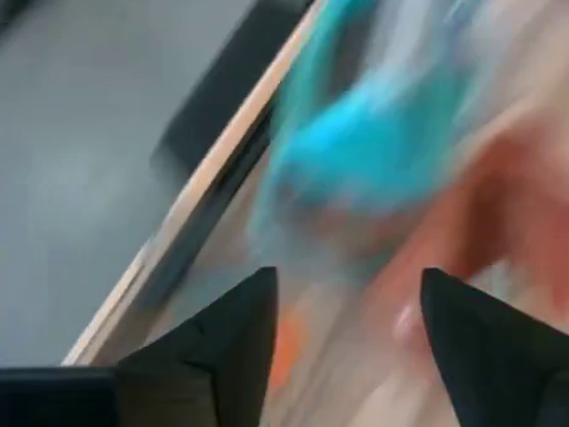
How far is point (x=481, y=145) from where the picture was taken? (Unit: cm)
37 cm, roughly.
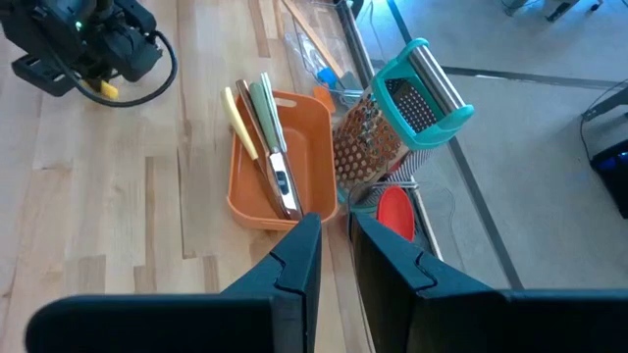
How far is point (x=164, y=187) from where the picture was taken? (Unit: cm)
45 cm, roughly.
